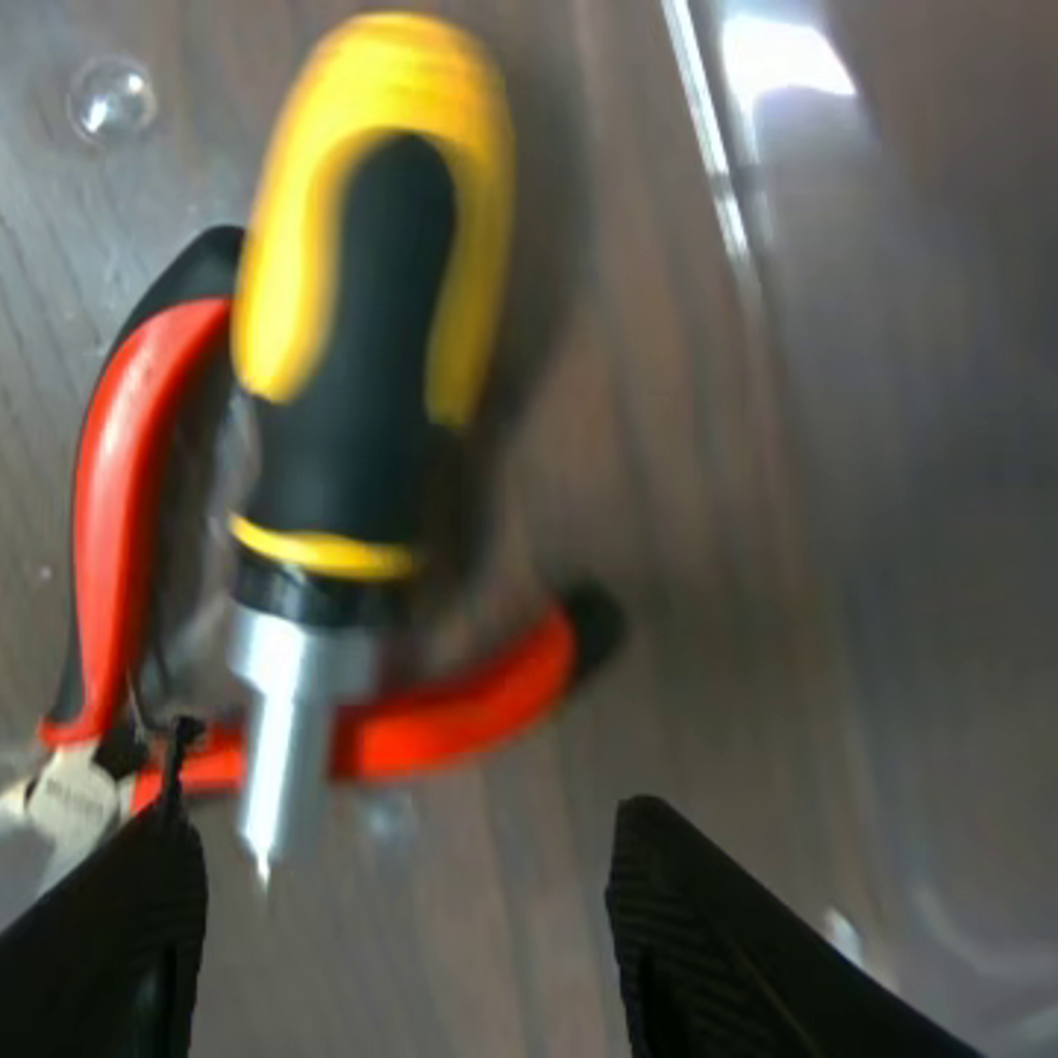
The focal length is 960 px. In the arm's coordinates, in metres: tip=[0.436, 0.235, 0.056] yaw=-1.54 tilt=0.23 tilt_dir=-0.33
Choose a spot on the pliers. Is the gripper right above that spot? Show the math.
Pliers: pixel (442, 721)
Going straight down, the gripper lands at: (374, 677)
Offset right in the picture ~ 0.011 m
Offset up in the picture ~ -0.007 m
Picture right, in the arm's axes = (cos(yaw), sin(yaw)) = (cos(-1.54), sin(-1.54)) = (0.031, -1.000)
Picture up, in the arm's axes = (-sin(yaw), cos(yaw)) = (1.000, 0.031)
Move = offset right * picture right + offset up * picture up = 0.011 * (0.031, -1.000) + (-0.007) * (1.000, 0.031) = (-0.007, -0.011) m
Target = tip + move = (0.436, 0.235) + (-0.007, -0.011) = (0.429, 0.224) m
Distance to move = sqrt((-0.007)**2 + (-0.011)**2) = 0.013 m
Lined up (within 0.02 m)? 0.013 < 0.02, so yes
